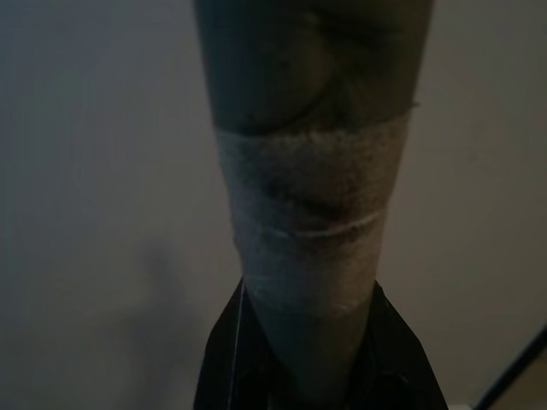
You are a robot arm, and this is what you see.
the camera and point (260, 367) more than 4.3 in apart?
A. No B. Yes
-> A.
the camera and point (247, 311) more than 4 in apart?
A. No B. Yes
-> A.
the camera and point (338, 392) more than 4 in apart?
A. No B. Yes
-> A.
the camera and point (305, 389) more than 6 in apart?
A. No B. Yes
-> A.
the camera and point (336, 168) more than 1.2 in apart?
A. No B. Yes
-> B.
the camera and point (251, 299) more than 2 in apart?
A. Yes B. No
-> A.
